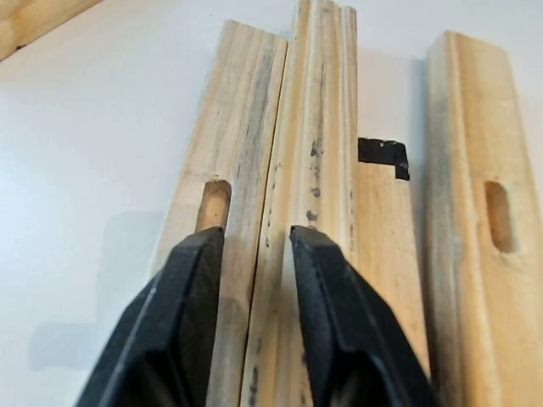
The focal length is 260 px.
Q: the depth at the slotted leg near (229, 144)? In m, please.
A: Roughly 0.12 m from the viewpoint.
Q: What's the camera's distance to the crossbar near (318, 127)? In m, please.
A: Roughly 0.12 m from the viewpoint.
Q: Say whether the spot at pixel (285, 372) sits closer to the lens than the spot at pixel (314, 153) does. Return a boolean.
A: True
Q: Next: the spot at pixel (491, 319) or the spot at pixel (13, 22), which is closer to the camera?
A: That would be the spot at pixel (491, 319).
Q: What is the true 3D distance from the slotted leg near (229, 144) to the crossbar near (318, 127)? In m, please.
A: They're about 0.04 m apart.
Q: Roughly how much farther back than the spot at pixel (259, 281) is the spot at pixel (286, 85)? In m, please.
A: 0.04 m more distance.
